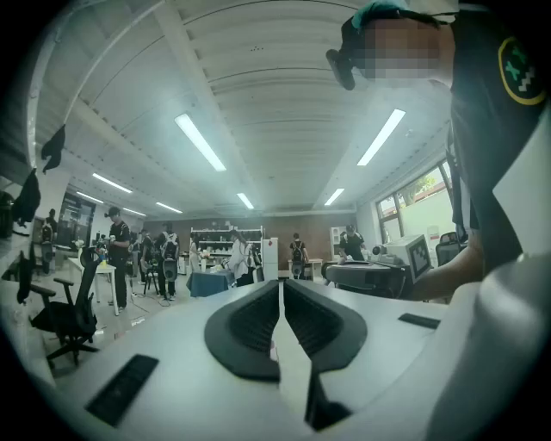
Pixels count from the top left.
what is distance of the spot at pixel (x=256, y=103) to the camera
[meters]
1.31
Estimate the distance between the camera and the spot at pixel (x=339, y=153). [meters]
2.21
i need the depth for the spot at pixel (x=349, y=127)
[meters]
1.60
